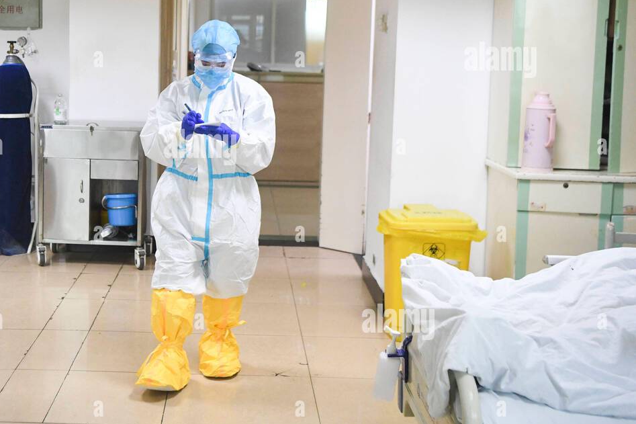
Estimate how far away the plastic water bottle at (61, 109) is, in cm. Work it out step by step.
Opposite edges: (58, 94), (60, 124)
Real span ≈ 20.7 cm
Span in the image = sqrt((60 - 58)^2 + (124 - 94)^2) = 30 px
Focal length ≈ 820 px
Distance = focal length * real span / span in the image = 820 * 20.7 / 30 = 565.8 cm
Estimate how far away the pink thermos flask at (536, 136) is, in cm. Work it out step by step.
Opposite edges: (543, 92), (536, 169)
Real span ≈ 35.6 cm
Span in the image = sqrt((543 - 536)^2 + (169 - 92)^2) = 77 px
Distance = focal length * real span / span in the image = 820 * 35.6 / 77 = 379.1 cm
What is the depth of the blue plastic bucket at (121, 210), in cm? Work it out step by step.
Opposite edges: (101, 202), (137, 202)
Real span ≈ 22.6 cm
Span in the image = 137 - 101 = 36 px
Distance = focal length * real span / span in the image = 820 * 22.6 / 36 = 514.8 cm
